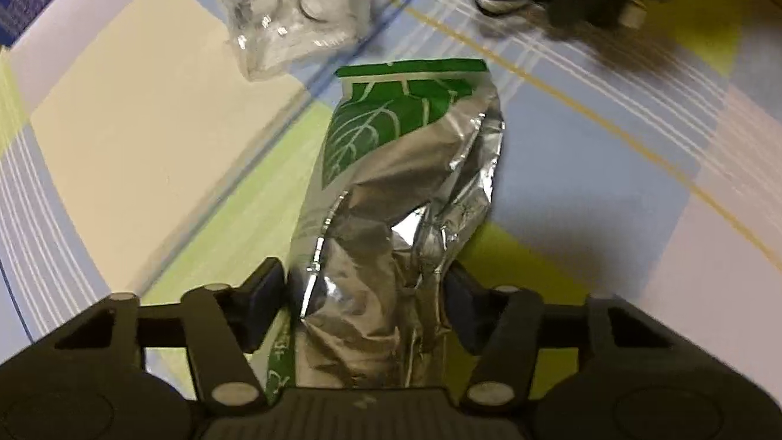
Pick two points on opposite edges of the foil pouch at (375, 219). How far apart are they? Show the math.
Actual size ≈ 5.3 cm
Opposite edges: (304, 200), (463, 243)
Apparent size = sqrt((463 - 304)^2 + (243 - 200)^2) = 165 px
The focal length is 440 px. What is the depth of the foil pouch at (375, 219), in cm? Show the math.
Depth = focal length * actual size / apparent size = 440 * 5.3 / 165 = 14.1 cm
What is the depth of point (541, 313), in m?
0.088
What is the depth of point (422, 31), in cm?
21.4
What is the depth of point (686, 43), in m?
0.186
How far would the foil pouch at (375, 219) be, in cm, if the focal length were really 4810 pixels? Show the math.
Depth = focal length * actual size / apparent size = 4810 * 5.3 / 165 = 154.5 cm
